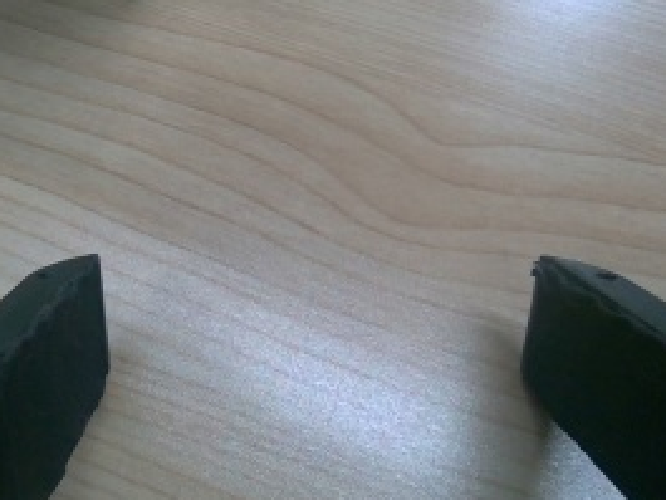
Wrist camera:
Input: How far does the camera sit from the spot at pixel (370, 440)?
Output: 10.1 centimetres
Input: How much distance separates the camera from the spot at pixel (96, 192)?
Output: 11.9 centimetres
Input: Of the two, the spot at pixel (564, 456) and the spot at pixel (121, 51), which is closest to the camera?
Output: the spot at pixel (564, 456)
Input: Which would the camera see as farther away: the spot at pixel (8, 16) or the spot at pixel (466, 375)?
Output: the spot at pixel (8, 16)
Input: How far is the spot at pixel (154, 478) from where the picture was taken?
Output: 9.3 centimetres
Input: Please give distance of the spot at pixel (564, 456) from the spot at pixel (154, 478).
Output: 7.4 centimetres
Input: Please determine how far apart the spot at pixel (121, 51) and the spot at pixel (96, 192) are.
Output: 4.6 centimetres
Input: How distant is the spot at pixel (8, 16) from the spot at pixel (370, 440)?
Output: 14.7 centimetres
